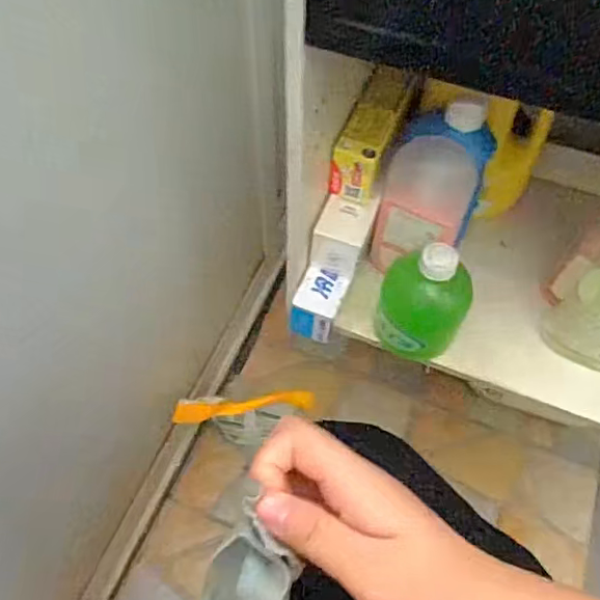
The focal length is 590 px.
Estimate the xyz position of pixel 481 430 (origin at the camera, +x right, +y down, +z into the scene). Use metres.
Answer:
(0.288, 0.207, 0.933)

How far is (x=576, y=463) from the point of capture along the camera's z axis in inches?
34.41

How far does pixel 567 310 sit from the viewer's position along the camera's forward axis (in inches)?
22.25

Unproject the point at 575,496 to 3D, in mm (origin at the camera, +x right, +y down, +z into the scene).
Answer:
(408, 291, 869)

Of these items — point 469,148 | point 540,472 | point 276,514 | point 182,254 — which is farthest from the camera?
point 540,472

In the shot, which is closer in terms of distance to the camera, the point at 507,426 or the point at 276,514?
the point at 276,514

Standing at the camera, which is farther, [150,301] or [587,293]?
[150,301]

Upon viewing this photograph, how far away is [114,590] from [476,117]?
28.28 inches

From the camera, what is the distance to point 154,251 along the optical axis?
28.79 inches

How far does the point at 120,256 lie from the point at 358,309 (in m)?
0.277

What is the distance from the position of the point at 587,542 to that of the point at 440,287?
0.574 m

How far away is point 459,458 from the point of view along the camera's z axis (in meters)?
0.938

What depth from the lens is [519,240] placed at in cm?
66.8

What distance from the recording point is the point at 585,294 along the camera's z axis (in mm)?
548

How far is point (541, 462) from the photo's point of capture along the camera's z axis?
89.3cm

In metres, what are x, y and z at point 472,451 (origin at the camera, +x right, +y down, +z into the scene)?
(0.275, 0.240, 0.933)

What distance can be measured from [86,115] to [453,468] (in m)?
0.734

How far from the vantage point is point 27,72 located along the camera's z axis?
514mm

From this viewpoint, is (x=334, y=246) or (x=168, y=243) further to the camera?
(x=168, y=243)

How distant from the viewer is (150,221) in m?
0.713

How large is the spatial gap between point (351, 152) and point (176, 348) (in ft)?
1.352

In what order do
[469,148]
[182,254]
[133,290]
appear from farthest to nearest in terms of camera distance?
[182,254]
[133,290]
[469,148]

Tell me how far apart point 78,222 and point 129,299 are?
0.122 meters
